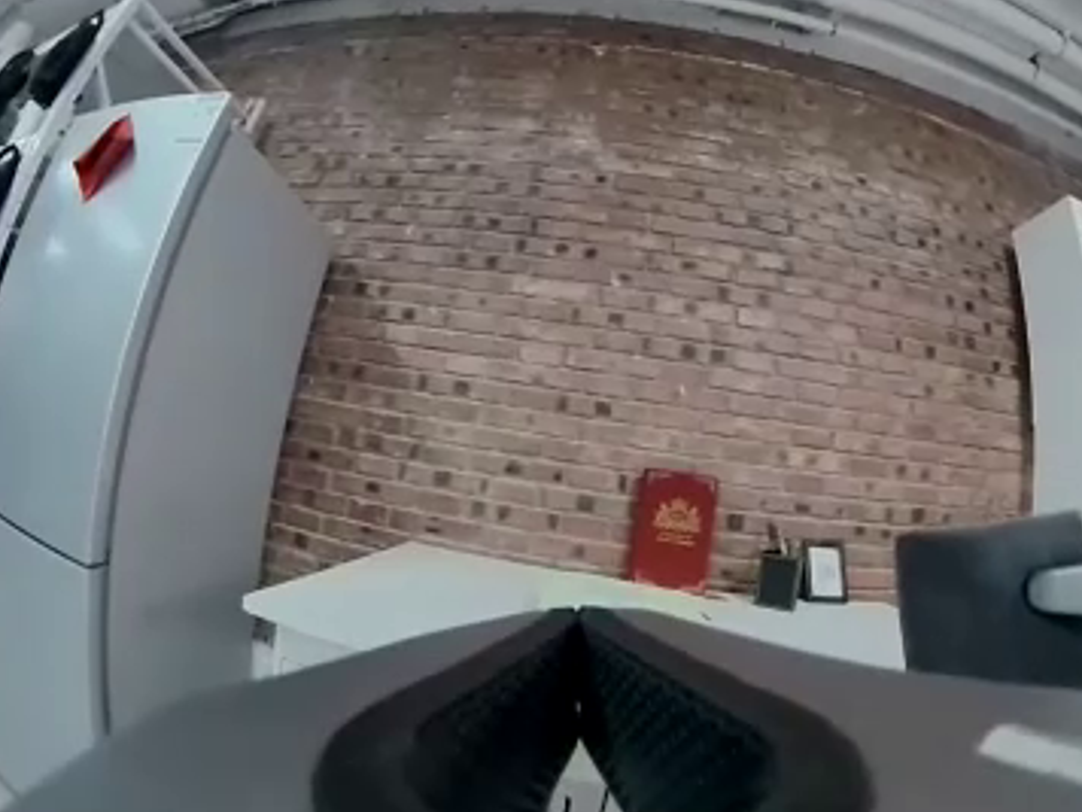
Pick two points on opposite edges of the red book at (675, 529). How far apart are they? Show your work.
Actual size ≈ 19.8 cm
Endpoints: (631, 525), (716, 534)
Size in pixels = √((716 - 631)² + (534 - 525)²) = 85 px
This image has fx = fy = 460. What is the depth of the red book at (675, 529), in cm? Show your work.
Depth = focal length × actual size / size in pixels = 460 × 19.8 / 85 = 107.2 cm
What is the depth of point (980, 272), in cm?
123.8
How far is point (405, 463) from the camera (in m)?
1.114
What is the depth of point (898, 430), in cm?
113.4
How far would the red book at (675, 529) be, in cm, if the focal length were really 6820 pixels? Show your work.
Depth = focal length × actual size / size in pixels = 6820 × 19.8 / 85 = 1588.7 cm
